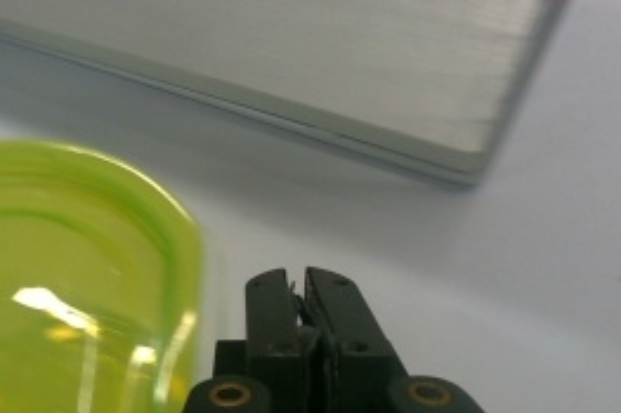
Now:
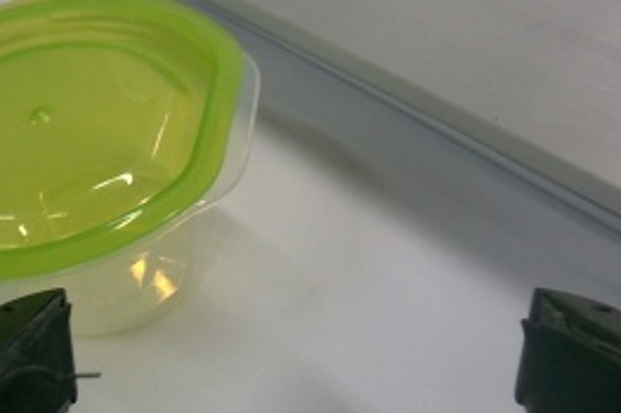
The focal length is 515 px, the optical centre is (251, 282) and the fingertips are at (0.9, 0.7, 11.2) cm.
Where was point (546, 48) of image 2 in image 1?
out of view
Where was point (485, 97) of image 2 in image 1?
[182, 51]
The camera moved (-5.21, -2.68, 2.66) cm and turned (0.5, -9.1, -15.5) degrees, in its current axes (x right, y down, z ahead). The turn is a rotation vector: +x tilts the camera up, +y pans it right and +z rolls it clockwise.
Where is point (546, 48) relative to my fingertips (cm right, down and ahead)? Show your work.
Match in image 1: out of view, so can't triangulate
Estimated depth ≈ 19.9 cm
Right of the camera ≈ 11.5 cm
Down from the camera ≈ -9.2 cm
From the fingertips = (right, down, depth) − fingertips = (11.5, -9.2, 19.9) − (0.9, 0.7, 11.2) = (10.6, -9.9, 8.7) cm
Between the fingers? no
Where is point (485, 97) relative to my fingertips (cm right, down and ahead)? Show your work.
Match in image 1: (182, 51)
Lens distortion: small
Corrected for the turn = (182, 51) rotated by (-0.5, 9.1, 15.5) degrees = (327, 57)
Disparity in x = 327 − 485 = -158 px
Pixels from centre = 327 − 251 = 76 px
Depth = (focal length × move right − pixels from centre × move ahead) ÷ disparity = (515 × (-5.21) − 76 × 2.66) ÷ (-158) = (-2683.15 − 202.16) ÷ (-158) = -2885.31 ÷ (-158) = 18.3 cm
Right of the camera = (x − centre x) × depth ÷ focal length = (485 − 251) × 18.3 ÷ 515 = 8.3 cm
Down from the camera = (y − centre y) × depth ÷ focal length = (97 − 282) × 18.3 ÷ 515 = -6.6 cm
From the fingertips = (right, down, depth) − fingertips = (8.3, -6.6, 18.3) − (0.9, 0.7, 11.2) = (7.4, -7.3, 7.1) cm
Between the fingers? no
